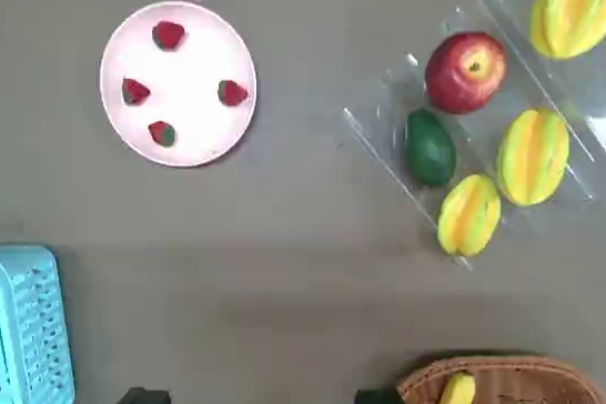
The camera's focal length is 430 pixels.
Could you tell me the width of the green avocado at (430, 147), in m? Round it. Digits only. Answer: 0.06
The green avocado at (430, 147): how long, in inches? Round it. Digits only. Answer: 4
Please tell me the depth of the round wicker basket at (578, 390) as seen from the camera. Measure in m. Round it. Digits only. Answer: 0.63
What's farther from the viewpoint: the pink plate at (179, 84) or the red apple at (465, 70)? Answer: pink plate
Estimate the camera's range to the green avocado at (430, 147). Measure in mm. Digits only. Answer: 510
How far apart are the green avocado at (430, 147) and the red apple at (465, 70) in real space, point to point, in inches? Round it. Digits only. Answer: 4
